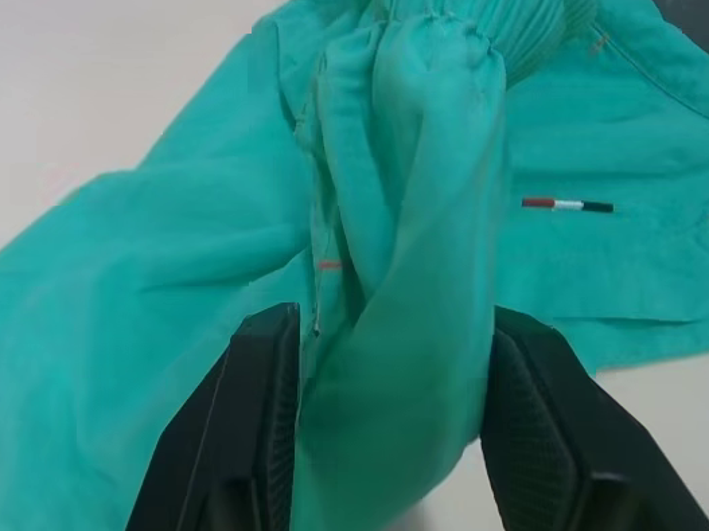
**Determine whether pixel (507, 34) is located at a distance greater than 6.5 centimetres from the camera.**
yes

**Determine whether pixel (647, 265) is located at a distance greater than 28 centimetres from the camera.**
no

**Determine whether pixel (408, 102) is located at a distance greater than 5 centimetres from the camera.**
yes

